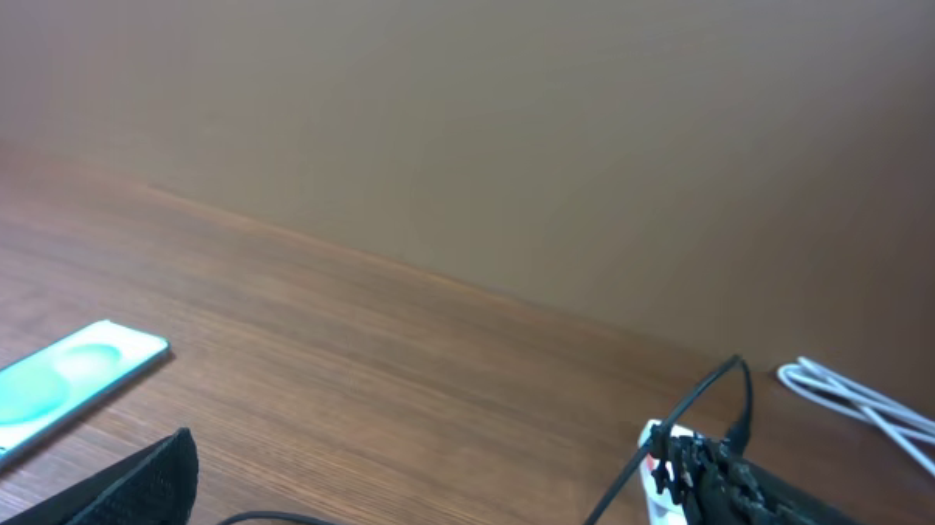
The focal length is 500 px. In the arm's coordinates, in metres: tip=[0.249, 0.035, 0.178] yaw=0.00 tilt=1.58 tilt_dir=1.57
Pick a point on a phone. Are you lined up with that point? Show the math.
Phone: pixel (27, 400)
Going straight down, the gripper lands: below the image
Gap right in the image ~ -0.224 m
Gap up in the image ~ 0.181 m
Image right, in the arm's axes = (cos(yaw), sin(yaw)) = (cos(0.00), sin(0.00)) = (1.000, 0.000)
Image up, in the arm's axes = (-sin(yaw), cos(yaw)) = (0.000, 1.000)
Move = gap right * image right + gap up * image up = -0.224 * (1.000, 0.000) + 0.181 * (0.000, 1.000) = (-0.224, 0.181) m
New position = tip + move = (0.249, 0.035) + (-0.224, 0.181) = (0.025, 0.216) m
Length of the move = sqrt((-0.224)**2 + 0.181**2) = 0.288 m
Lined up (within 0.02 m)? 0.288 >= 0.02, so no
